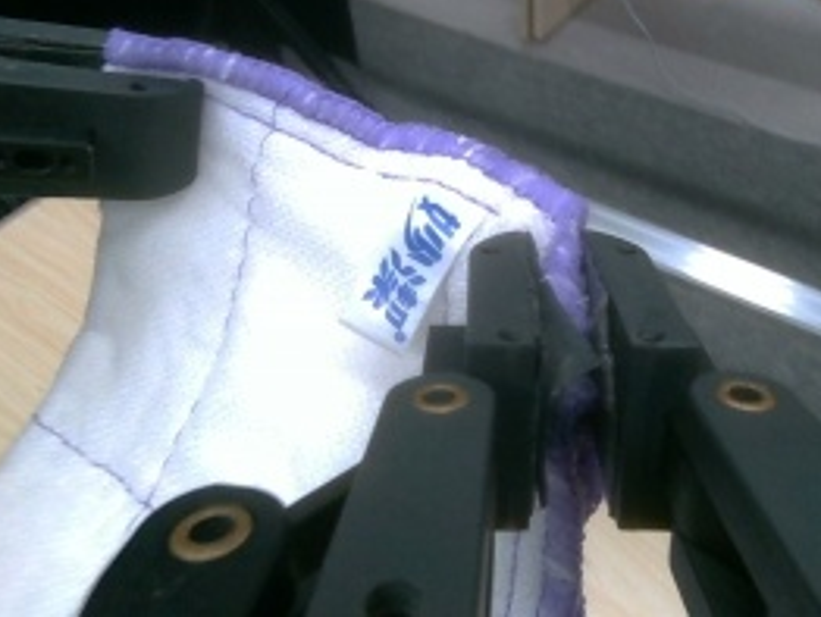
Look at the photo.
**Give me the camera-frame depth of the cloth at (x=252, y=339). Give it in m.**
0.124 m

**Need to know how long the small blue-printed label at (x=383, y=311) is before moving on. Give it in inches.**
1.1 in

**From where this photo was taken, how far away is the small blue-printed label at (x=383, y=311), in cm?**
10.8 cm

